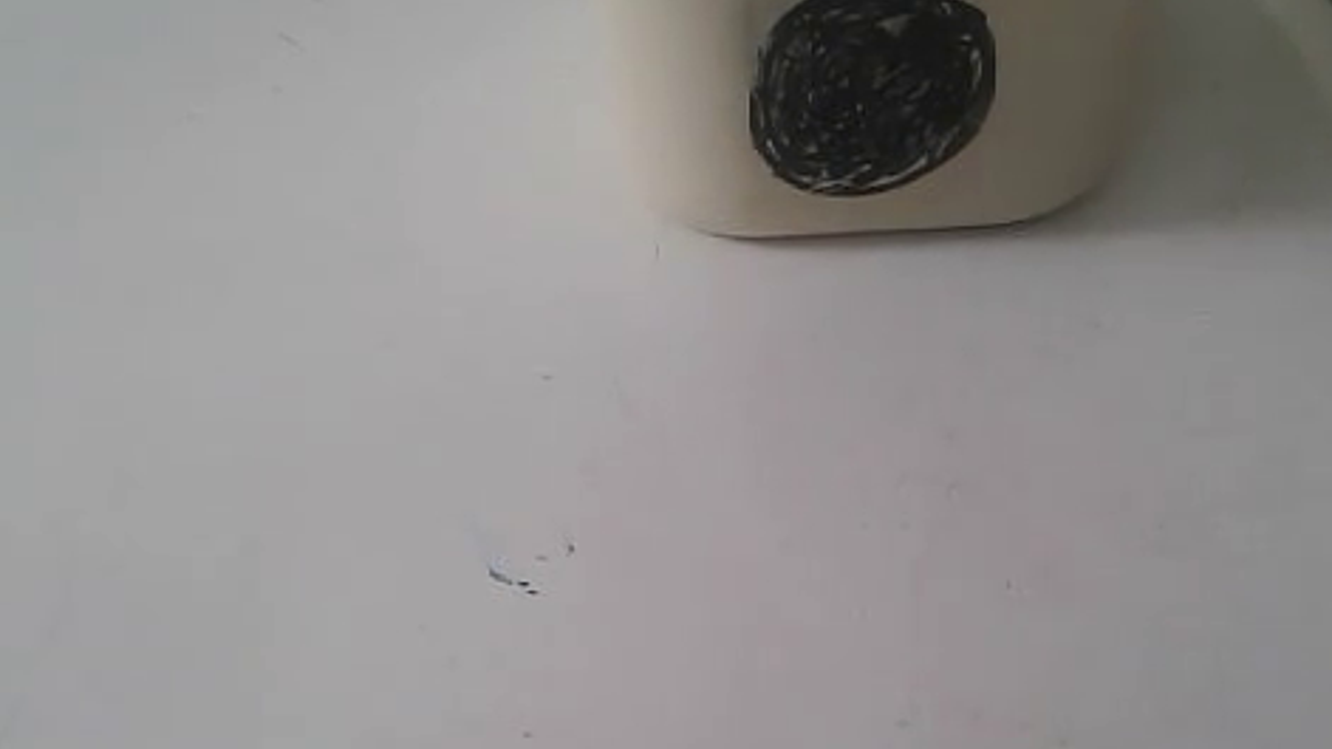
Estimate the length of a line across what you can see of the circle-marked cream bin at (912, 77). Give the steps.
Real span ≈ 15.0 cm
Edges: (617, 80), (1135, 80)
Span in the image = 1135 − 617 = 518 px
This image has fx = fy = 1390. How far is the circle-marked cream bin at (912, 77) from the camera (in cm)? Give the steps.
Distance = focal length × real span / span in the image = 1390 × 15.0 / 518 = 40.3 cm
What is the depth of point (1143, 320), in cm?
39.1
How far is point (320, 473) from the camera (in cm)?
35.6
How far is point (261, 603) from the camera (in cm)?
32.2
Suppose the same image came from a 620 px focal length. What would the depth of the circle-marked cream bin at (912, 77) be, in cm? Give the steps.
Distance = focal length × real span / span in the image = 620 × 15.0 / 518 = 18.0 cm
